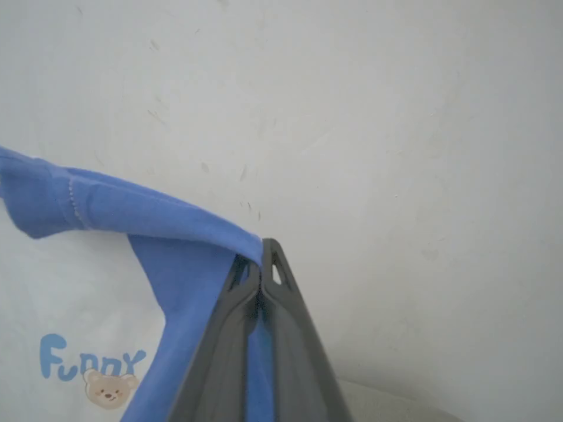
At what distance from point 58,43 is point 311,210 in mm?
384

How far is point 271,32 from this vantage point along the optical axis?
1.087ft

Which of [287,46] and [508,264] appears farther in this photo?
[508,264]

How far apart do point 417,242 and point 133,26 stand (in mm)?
476

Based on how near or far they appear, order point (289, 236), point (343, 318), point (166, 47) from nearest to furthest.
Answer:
point (166, 47), point (289, 236), point (343, 318)

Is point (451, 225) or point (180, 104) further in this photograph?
point (451, 225)

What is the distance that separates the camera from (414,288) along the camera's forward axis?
48.0cm

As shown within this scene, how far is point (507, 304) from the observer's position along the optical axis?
0.473 m

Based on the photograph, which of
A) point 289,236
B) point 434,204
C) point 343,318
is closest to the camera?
point 434,204

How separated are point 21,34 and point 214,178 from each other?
0.291 m

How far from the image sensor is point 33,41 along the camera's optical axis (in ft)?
1.036

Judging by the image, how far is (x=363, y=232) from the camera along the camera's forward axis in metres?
0.439

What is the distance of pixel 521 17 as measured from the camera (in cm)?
32.4

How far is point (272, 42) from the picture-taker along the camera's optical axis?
331 mm

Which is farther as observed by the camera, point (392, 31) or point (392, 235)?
point (392, 235)

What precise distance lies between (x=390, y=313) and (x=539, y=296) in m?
0.222

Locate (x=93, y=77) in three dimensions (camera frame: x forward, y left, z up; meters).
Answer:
(0.330, 0.227, 0.162)

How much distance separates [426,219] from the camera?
1.361 feet

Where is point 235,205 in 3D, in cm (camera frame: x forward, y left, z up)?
(43.2, 7.0, 0.8)

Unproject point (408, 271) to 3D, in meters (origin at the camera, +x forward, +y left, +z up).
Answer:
(0.466, -0.197, -0.094)

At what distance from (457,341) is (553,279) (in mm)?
178

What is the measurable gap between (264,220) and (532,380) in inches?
22.94

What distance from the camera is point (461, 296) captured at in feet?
1.562
